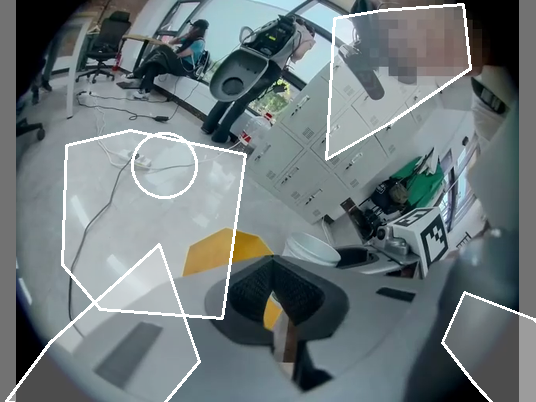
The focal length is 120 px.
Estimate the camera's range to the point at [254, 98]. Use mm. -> 891
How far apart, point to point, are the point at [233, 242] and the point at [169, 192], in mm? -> 469
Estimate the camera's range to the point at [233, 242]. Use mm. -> 295
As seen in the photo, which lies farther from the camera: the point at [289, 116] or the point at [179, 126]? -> point at [179, 126]
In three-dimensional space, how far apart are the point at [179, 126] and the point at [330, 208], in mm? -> 1689
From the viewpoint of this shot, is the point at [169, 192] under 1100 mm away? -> yes
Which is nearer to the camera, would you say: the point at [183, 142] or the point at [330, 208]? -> point at [183, 142]
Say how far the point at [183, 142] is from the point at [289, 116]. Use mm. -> 845
